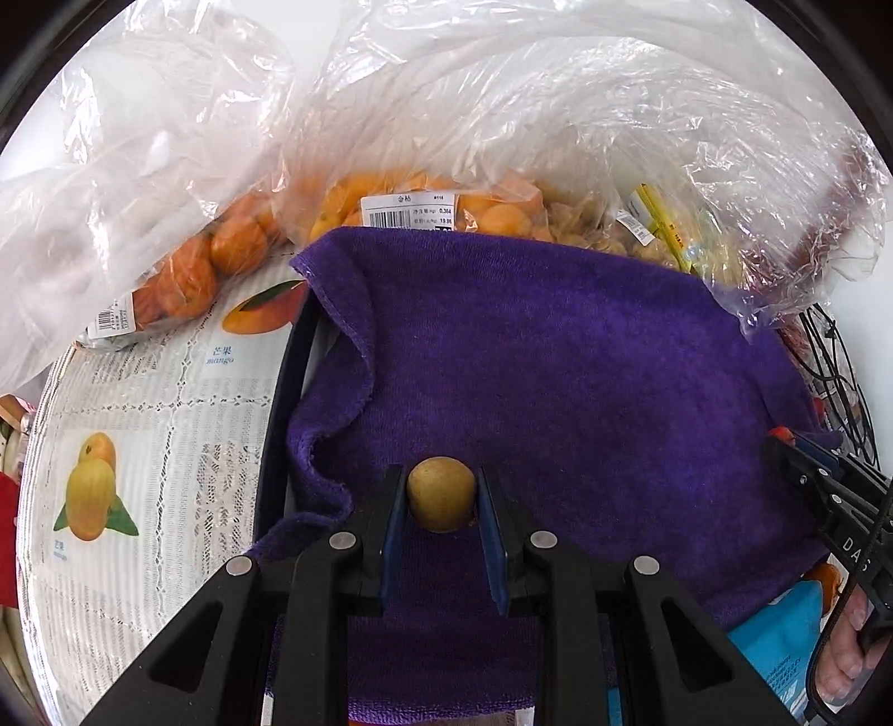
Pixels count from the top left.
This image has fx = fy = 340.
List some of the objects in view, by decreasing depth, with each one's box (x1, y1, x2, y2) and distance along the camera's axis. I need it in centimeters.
purple towel: [255, 228, 826, 724], 16.4 cm
bag of orange fruit: [78, 191, 287, 350], 15.2 cm
black tray: [253, 290, 327, 542], 10.2 cm

